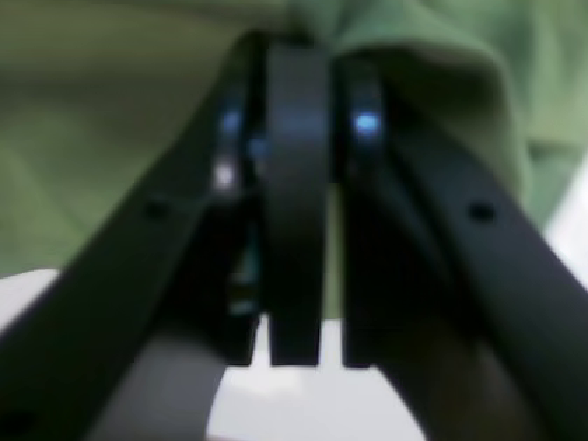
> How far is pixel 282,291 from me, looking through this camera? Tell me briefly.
Close to 3.7 inches.
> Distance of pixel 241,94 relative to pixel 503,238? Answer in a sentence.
It's about 1.5 inches.
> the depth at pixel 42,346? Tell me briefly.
2.7 inches or so.
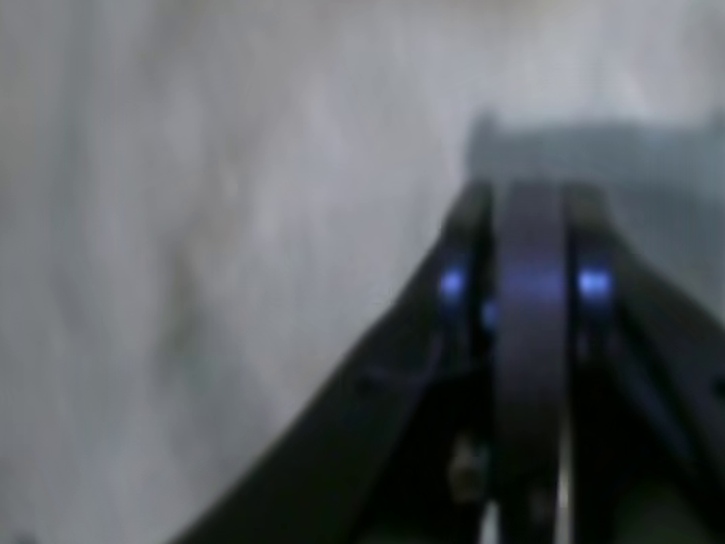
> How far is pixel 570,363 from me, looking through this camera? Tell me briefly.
Close to 3.5 inches.
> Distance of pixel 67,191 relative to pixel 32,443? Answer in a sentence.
It's about 1.7 inches.
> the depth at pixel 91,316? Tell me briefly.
6.0 inches or so.
